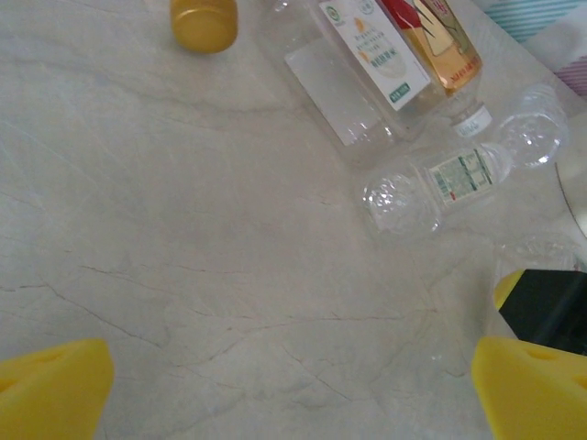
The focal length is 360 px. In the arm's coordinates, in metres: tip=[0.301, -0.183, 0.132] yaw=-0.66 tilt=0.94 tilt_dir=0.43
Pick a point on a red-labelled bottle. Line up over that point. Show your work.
Red-labelled bottle: pixel (435, 37)
Spot straight below the gripper: (173, 354)
Gap right in the picture ≈ 0.162 m
Gap up in the picture ≈ 0.232 m
Picture right, in the arm's axes = (cos(yaw), sin(yaw)) = (cos(-0.66), sin(-0.66)) = (0.790, -0.613)
Picture up, in the arm's axes = (-sin(yaw), cos(yaw)) = (0.613, 0.790)
Move = gap right · picture right + gap up · picture up = 0.162 · (0.790, -0.613) + 0.232 · (0.613, 0.790) = (0.270, 0.084) m
Goal = tip + move = (0.301, -0.183) + (0.270, 0.084) = (0.571, -0.099) m
Length of the move = √(0.270² + 0.084²) = 0.283 m
Lined up before the move (within 0.02 m)? 0.283 ≥ 0.02, so no
